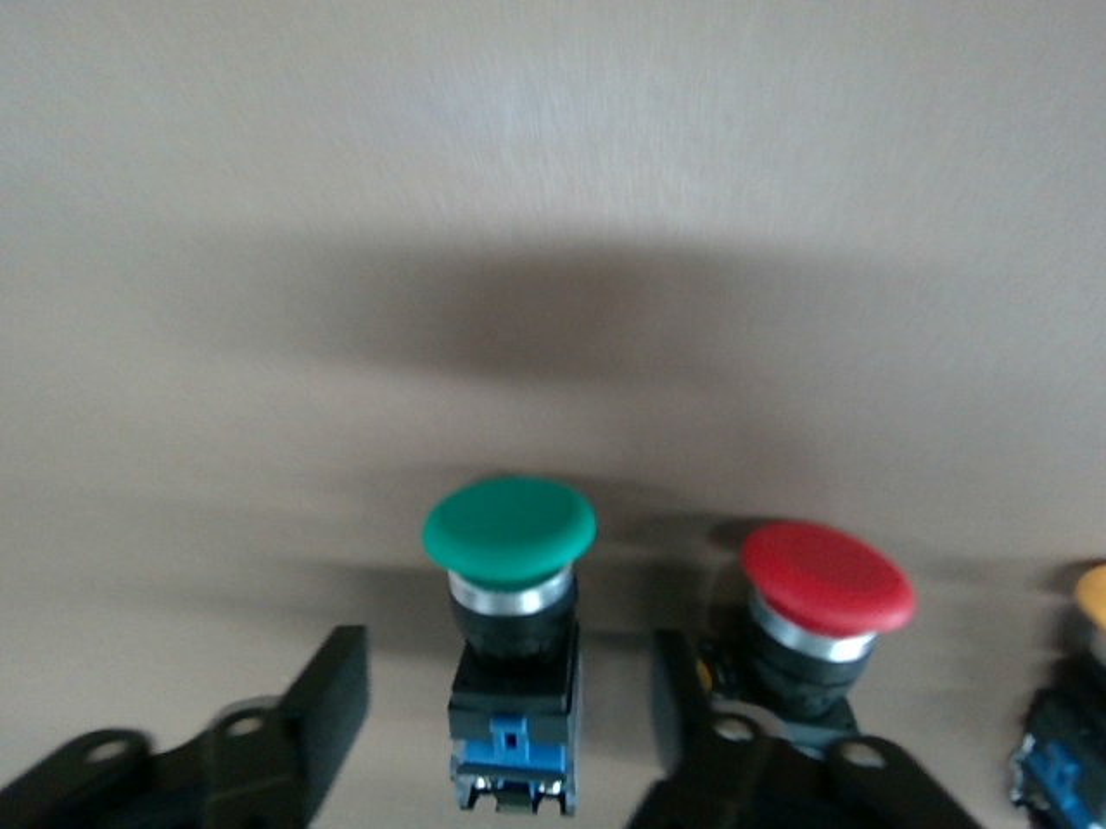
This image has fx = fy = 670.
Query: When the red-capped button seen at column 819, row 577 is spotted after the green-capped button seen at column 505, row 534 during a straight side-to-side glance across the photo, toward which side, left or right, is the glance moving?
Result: right
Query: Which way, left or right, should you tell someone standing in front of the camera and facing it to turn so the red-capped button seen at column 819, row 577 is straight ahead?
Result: left
